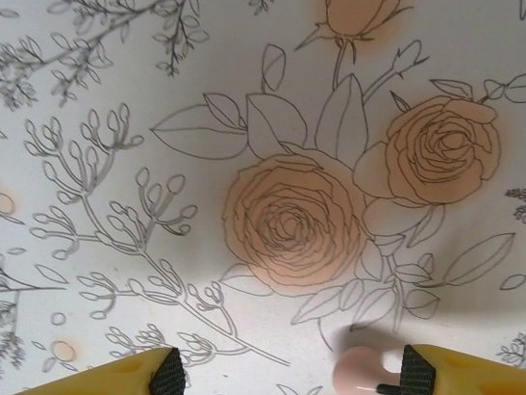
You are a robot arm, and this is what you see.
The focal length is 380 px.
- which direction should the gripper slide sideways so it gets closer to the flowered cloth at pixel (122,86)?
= left
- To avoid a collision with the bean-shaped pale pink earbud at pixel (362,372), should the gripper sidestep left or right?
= left
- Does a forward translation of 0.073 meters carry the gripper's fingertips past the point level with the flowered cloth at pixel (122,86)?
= Yes.
